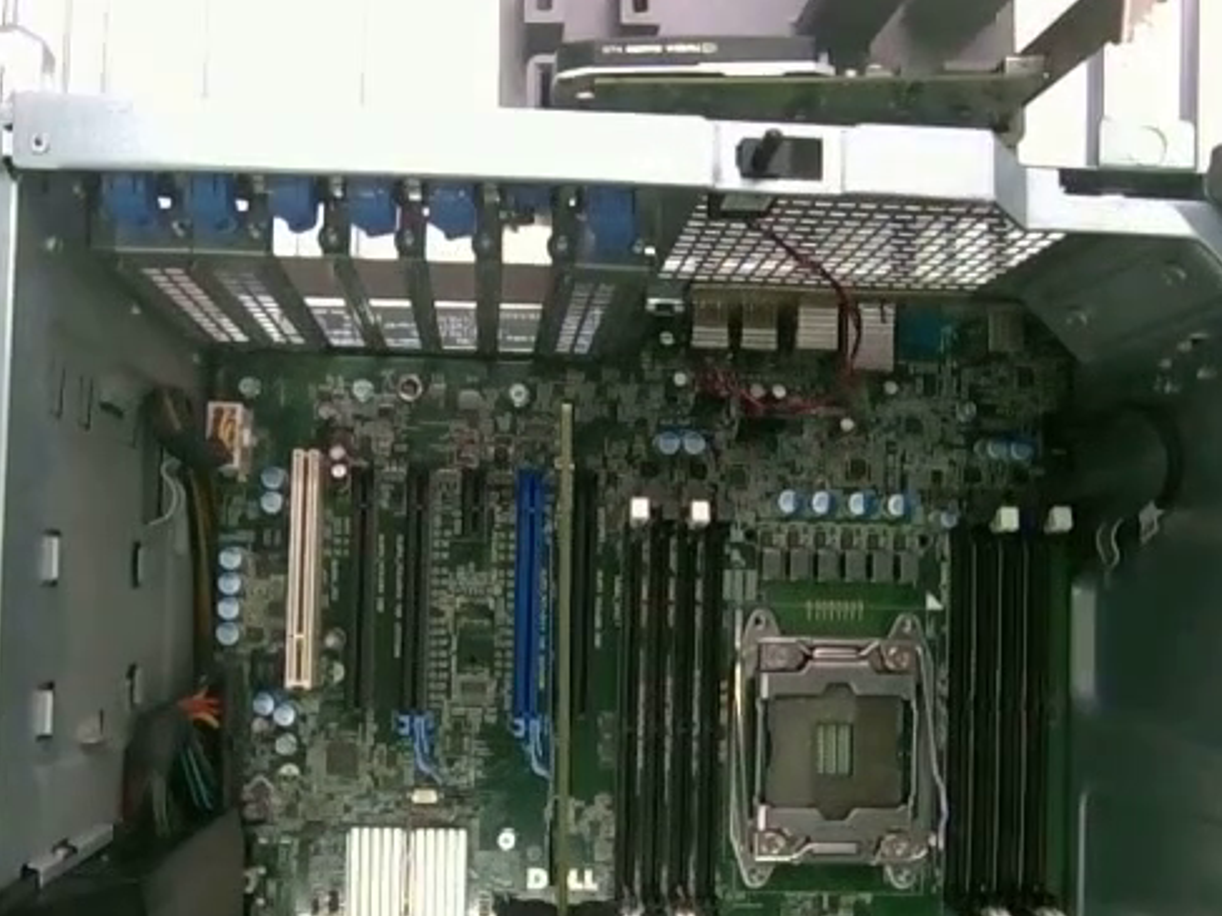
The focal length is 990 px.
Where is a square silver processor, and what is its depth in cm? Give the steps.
Location: (841, 744)
Edge pixels: (839, 638), (839, 862)
Span in the image = 862 - 638 = 224 px
True span: about 8.3 cm
Distance = focal length * true span / span in the image = 990 * 8.3 / 224 = 36.7 cm
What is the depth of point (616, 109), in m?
0.327
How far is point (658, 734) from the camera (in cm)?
36.8
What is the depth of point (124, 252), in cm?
26.2
